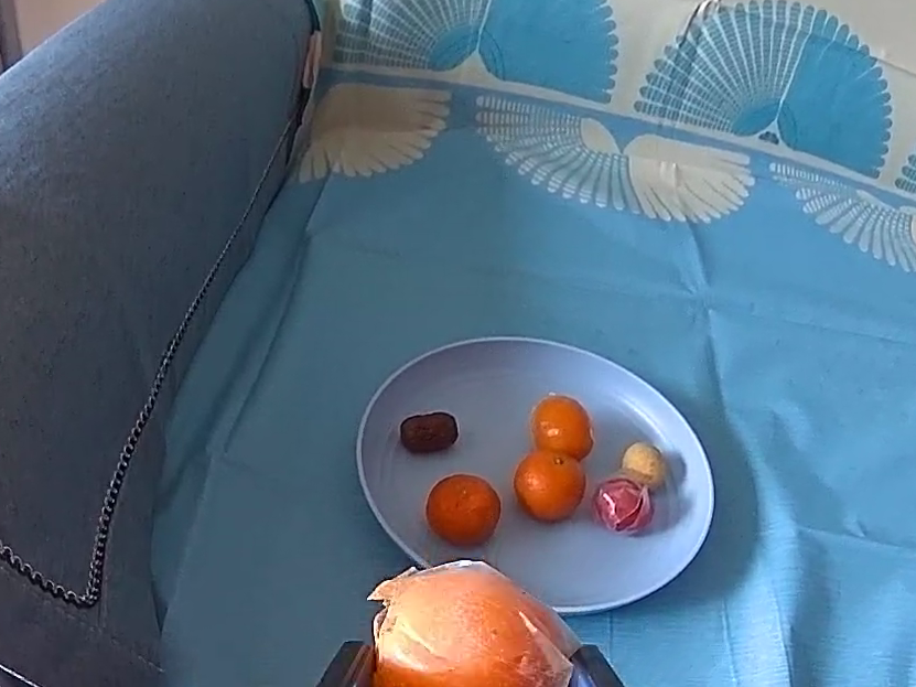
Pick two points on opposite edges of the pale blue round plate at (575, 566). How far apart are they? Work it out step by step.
Actual size ~ 20.1 cm
Edge pixels: (365, 409), (708, 529)
Size in pixels = sqrt((708 - 365)**2 + (529 - 409)**2) = 363 px
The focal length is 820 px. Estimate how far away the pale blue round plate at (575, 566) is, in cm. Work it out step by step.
Distance = focal length * actual size / size in pixels = 820 * 20.1 / 363 = 45.4 cm
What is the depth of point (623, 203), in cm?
68.4
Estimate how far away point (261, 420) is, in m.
0.458
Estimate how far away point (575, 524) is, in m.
0.445
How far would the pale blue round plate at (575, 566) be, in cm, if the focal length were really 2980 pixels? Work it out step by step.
Distance = focal length * actual size / size in pixels = 2980 * 20.1 / 363 = 165.0 cm
